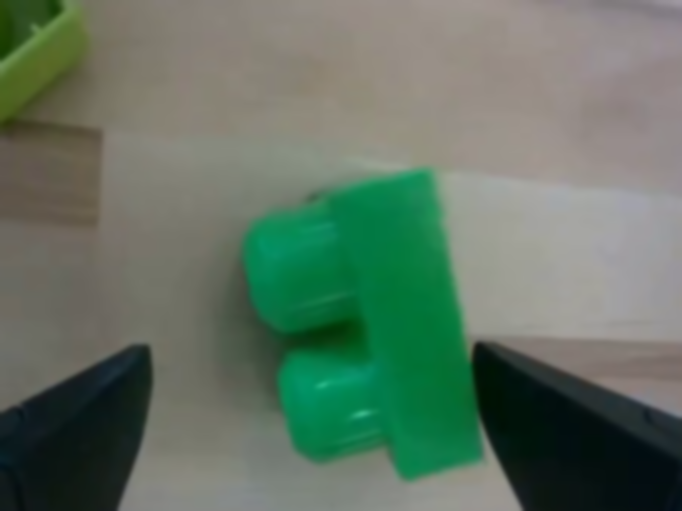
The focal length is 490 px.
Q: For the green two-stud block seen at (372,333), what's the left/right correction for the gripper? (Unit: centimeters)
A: right: 1.1
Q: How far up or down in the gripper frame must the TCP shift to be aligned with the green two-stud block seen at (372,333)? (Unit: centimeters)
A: up: 1.0
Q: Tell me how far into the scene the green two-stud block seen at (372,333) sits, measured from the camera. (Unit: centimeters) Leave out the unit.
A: 10.1
